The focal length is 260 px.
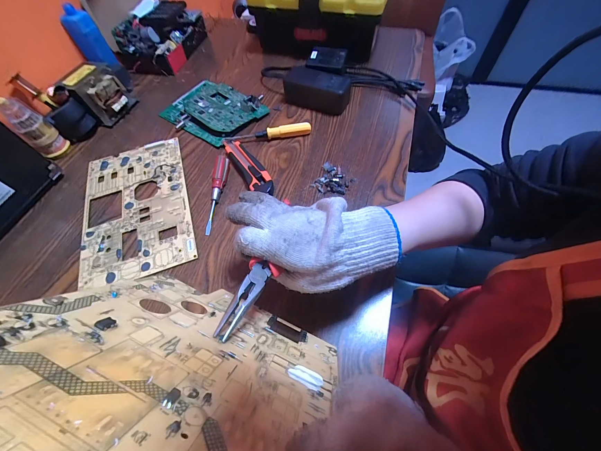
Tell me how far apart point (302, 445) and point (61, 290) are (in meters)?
0.417

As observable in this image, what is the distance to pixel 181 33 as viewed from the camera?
0.648 m

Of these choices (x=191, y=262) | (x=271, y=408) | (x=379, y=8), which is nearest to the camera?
(x=271, y=408)

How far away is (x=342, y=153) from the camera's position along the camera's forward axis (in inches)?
18.22

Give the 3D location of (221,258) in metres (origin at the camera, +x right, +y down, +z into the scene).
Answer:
(-0.115, 0.048, 0.378)

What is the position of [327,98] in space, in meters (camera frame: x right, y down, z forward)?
(0.054, -0.250, 0.516)

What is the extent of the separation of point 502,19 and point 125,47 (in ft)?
5.226

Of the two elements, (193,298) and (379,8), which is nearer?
(193,298)

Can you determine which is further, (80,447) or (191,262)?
(191,262)

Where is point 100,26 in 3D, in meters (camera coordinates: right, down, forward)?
(-0.426, -0.423, 0.557)

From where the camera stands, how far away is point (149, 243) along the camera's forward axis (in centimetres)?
39.3

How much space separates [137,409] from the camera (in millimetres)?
116

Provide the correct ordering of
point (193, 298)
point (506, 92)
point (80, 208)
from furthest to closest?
point (506, 92) → point (80, 208) → point (193, 298)

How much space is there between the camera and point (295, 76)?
51.9cm

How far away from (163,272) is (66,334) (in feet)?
0.789

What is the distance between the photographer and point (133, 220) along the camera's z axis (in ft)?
1.367

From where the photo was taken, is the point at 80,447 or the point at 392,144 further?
the point at 392,144

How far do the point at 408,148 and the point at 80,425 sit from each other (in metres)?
0.499

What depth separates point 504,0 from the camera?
1.151m

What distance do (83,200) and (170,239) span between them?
0.188 metres

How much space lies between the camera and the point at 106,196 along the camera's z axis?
1.465 feet

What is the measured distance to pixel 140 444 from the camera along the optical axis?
0.103 metres

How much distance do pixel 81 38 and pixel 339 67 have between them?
51.9cm
